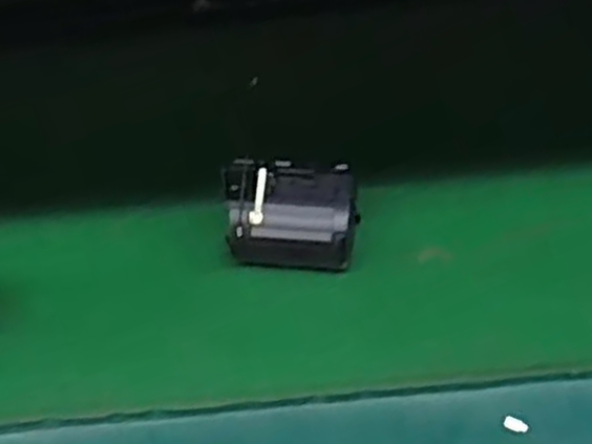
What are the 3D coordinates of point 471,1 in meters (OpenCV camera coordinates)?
(0.129, -0.160, 0.621)

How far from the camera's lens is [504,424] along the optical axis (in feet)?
1.22

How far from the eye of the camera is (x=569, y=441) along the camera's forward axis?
365 mm

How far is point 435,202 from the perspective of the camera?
466 mm

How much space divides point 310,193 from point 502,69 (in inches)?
10.61

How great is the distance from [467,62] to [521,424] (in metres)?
0.34

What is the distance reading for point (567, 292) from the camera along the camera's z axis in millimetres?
428

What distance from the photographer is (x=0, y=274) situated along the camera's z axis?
17.75 inches

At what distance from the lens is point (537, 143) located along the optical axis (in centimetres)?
63.5

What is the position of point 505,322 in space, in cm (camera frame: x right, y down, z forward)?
(10.7, 5.2, 42.2)

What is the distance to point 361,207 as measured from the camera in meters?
0.46

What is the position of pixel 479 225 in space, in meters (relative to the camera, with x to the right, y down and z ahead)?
(0.100, 0.003, 0.456)

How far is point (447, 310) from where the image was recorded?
42.9 centimetres

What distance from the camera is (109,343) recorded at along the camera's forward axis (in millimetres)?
420
